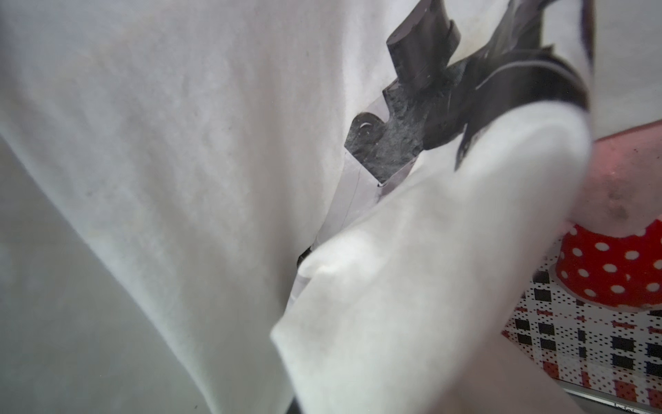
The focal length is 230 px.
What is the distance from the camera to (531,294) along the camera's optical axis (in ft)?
1.190

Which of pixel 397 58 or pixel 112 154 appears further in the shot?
pixel 397 58

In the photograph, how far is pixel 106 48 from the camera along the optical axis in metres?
0.077

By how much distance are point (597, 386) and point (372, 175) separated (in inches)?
20.32

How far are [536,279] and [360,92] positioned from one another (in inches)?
15.23

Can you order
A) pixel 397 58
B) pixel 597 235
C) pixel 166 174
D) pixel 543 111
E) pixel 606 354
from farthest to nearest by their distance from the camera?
1. pixel 606 354
2. pixel 597 235
3. pixel 397 58
4. pixel 166 174
5. pixel 543 111

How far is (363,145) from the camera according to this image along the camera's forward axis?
0.153 metres

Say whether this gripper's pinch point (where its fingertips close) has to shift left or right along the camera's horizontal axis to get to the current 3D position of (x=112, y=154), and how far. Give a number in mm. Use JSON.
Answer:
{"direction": "left", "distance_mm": 77}

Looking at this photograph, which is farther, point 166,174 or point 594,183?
point 594,183

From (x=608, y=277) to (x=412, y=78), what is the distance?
0.247m

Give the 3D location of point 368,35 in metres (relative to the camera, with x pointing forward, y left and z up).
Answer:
(0.149, -0.023, 0.101)

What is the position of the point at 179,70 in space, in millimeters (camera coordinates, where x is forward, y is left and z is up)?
(92, 61, 49)

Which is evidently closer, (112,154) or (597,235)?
(112,154)

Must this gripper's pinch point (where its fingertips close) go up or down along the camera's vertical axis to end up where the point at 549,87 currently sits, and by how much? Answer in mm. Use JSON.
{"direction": "up", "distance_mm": 80}

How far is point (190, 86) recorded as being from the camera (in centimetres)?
9.6

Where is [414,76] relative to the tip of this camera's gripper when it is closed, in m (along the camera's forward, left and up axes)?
(0.030, -0.043, 0.114)

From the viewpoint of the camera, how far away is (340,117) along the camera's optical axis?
0.547 feet

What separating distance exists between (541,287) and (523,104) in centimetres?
41.4

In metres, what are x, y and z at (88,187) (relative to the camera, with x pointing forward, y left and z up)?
(0.077, 0.082, 0.005)

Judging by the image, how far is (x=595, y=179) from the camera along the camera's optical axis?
18.1 centimetres

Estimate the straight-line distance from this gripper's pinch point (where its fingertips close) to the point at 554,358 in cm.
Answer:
51.1

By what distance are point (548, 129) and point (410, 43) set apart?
0.271 feet

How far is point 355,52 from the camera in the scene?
154 millimetres

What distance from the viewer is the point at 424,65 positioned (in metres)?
0.121

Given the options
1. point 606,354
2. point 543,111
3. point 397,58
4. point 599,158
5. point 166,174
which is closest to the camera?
point 543,111

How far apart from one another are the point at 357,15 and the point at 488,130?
0.412ft

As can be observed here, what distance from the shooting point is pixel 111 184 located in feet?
0.264
